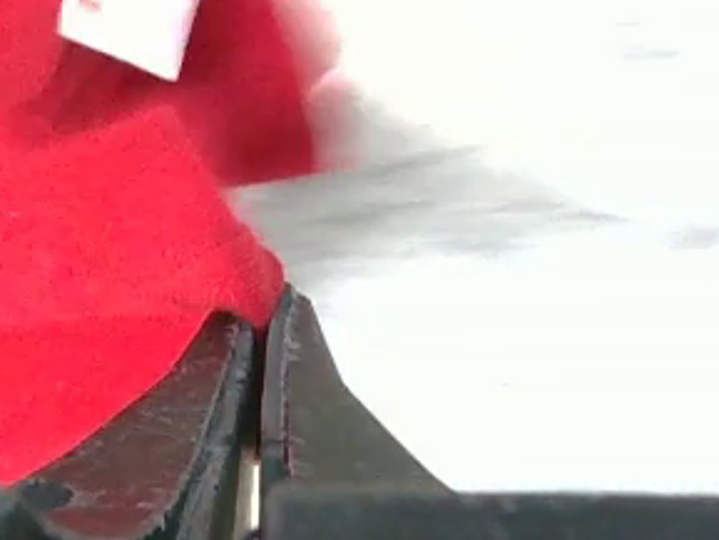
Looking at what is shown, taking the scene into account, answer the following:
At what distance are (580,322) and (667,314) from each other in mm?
21

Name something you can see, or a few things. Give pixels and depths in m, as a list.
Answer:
- white label [133, 6]: 0.212 m

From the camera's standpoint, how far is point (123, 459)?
85 mm

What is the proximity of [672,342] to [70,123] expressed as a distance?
6.25 inches

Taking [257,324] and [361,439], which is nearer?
[361,439]

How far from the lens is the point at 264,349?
0.395ft

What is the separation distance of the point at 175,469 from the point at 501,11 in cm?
16.9

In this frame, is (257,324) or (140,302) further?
(140,302)

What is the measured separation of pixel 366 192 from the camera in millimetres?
241

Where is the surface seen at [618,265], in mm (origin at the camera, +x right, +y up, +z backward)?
(63, 2, -246)

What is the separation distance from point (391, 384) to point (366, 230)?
43mm

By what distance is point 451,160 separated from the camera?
238mm

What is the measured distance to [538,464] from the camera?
10.48 inches

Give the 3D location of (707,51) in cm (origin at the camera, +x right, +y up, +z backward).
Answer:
(8.0, 5.1, -22.7)

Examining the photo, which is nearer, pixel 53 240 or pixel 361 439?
pixel 361 439

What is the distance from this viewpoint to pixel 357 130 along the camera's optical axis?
9.29 inches

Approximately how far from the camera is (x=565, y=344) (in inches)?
10.00

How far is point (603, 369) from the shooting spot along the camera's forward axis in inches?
10.07
